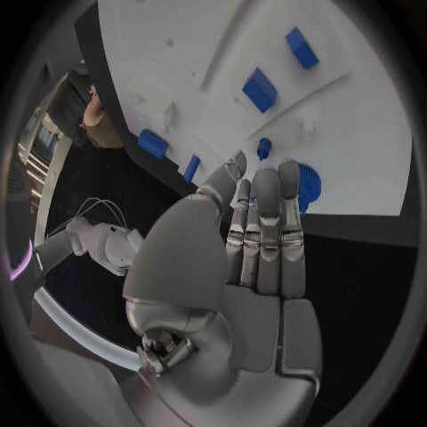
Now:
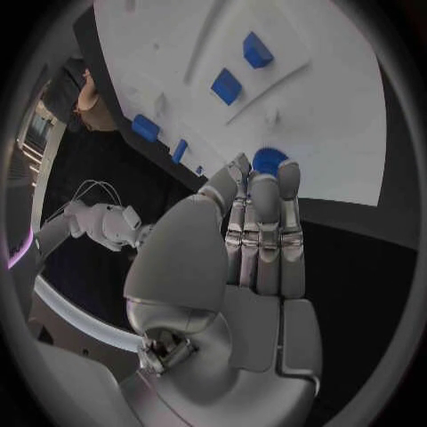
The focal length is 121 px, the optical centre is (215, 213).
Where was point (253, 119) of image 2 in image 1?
[282, 132]
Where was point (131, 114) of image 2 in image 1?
[137, 128]
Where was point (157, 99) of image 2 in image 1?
[167, 109]
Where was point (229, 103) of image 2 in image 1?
[263, 110]
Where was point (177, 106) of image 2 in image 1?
[190, 117]
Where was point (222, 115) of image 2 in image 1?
[247, 126]
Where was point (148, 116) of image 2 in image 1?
[155, 131]
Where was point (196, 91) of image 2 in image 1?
[215, 98]
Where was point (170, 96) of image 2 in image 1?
[182, 106]
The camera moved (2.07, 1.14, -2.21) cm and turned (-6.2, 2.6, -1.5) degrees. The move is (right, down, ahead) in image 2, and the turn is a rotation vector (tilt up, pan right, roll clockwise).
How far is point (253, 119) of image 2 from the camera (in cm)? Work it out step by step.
Same point in image 1: (282, 132)
Lens distortion: too large to triangulate
Estimated depth ≈ 11.3 cm
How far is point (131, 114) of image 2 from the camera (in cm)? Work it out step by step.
Same point in image 1: (137, 128)
Lens distortion: too large to triangulate
Estimated depth ≈ 21.2 cm
